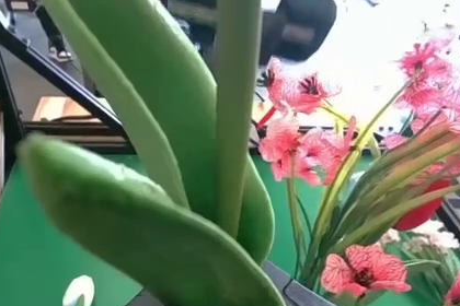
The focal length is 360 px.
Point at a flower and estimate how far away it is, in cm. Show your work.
Position in the image: (374, 270)
Edges: (360, 245), (366, 291)
Size in pixels = √((366 − 360)² + (291 − 245)²) = 46 px
Physical size ≈ 1.9 cm
Distance = focal length × physical size / size in pixels = 360 × 1.9 / 46 = 14.9 cm
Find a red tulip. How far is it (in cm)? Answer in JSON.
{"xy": [422, 215], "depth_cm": 18.8}
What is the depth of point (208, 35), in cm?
28.2
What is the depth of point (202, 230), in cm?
6.0
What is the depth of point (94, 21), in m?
0.06
